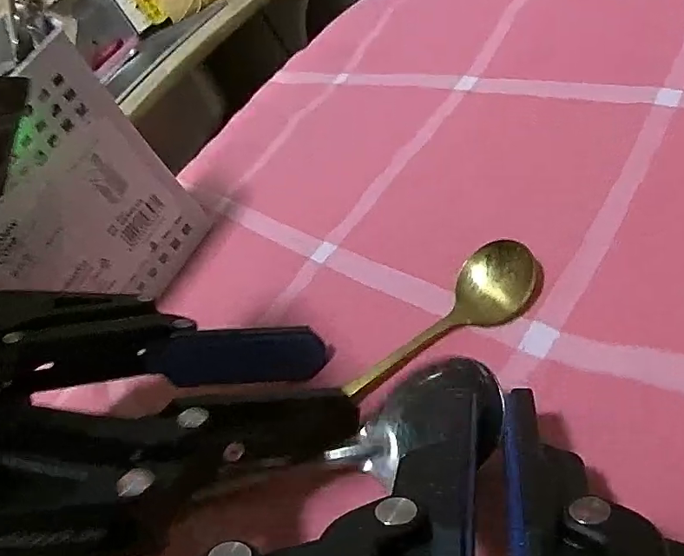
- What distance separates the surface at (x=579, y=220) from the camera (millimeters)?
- Approx. 155mm.
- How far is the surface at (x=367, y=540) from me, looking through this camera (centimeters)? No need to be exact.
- Approx. 7cm.
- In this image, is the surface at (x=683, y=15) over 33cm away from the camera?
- Nope.
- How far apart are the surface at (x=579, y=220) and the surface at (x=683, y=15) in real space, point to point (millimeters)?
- Approx. 120mm.
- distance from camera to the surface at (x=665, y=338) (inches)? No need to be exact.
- Approx. 4in.
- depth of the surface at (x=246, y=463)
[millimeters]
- Approx. 133mm.
